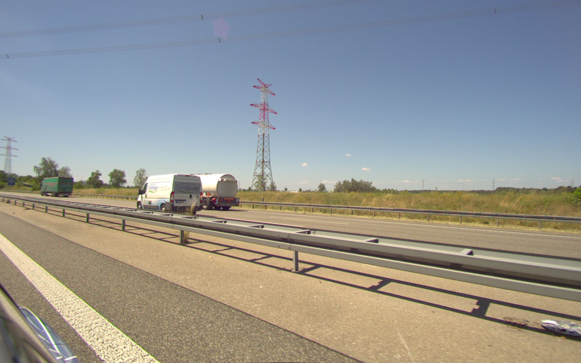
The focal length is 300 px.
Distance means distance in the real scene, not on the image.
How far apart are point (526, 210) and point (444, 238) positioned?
543 inches

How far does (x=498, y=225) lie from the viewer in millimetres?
18786

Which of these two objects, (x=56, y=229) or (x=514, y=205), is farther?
(x=514, y=205)

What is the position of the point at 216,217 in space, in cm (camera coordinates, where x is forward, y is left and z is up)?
(1686, 390, -199)

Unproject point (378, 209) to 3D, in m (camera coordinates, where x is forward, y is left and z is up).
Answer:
(23.00, -7.02, -2.17)

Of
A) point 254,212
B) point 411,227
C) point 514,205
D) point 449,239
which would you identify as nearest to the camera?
point 449,239

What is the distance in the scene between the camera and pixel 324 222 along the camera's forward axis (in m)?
16.7

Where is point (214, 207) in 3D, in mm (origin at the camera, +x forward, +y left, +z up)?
(15645, 3733, -1353)

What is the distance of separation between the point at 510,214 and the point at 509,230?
11.8 feet

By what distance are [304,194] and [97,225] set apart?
24.1 m

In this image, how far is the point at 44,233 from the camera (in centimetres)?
960

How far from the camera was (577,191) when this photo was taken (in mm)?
20371

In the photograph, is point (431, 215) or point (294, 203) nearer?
point (431, 215)

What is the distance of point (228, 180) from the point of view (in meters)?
16.4

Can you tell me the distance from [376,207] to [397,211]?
1.63 m

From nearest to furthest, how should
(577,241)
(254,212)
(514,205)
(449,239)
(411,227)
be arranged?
(449,239)
(577,241)
(411,227)
(514,205)
(254,212)

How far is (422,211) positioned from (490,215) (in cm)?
392

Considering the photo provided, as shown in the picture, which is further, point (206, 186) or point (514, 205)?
point (514, 205)

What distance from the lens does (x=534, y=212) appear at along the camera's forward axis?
19.3m

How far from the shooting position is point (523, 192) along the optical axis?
2250 cm

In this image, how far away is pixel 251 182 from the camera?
86.7 feet

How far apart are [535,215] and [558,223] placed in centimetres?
233

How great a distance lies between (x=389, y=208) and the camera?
22425 mm
